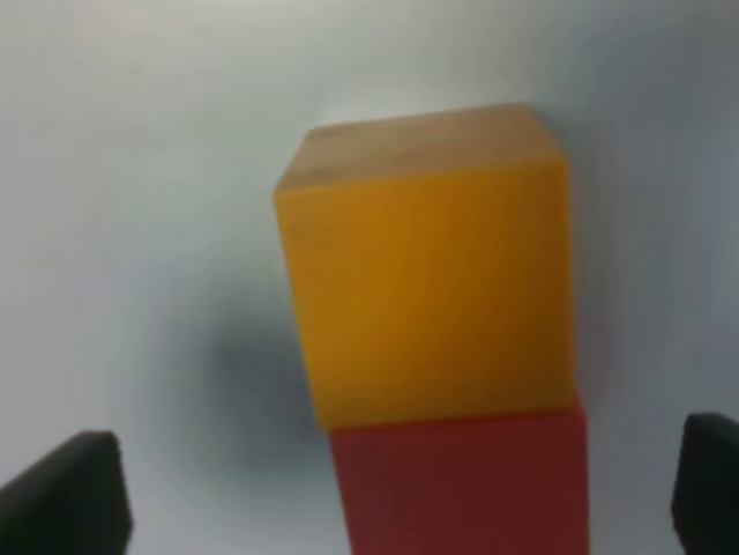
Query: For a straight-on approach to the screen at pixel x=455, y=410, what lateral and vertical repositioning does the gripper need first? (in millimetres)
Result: Not in this picture.
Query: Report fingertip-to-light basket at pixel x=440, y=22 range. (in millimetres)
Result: Can't see any light basket.
